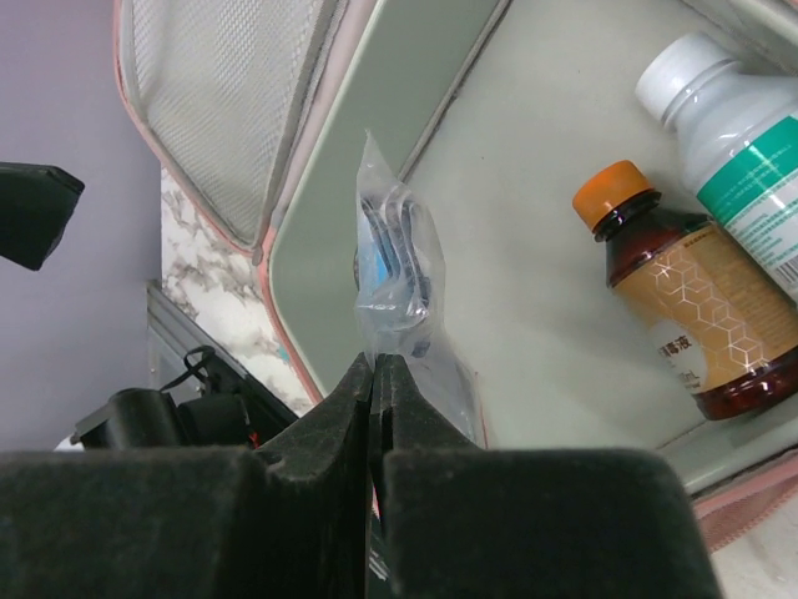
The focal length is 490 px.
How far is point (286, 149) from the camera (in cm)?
26.4
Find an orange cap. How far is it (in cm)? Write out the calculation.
Position in the image: (616, 184)
Edges: (597, 173), (618, 205)
Size in pixels = sqrt((618 - 597)**2 + (205 - 173)**2) = 38 px
True size ~ 1.5 cm
Depth = focal length * true size / size in pixels = 490 * 1.5 / 38 = 19.3 cm
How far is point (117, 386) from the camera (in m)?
0.726
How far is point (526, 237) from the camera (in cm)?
25.4
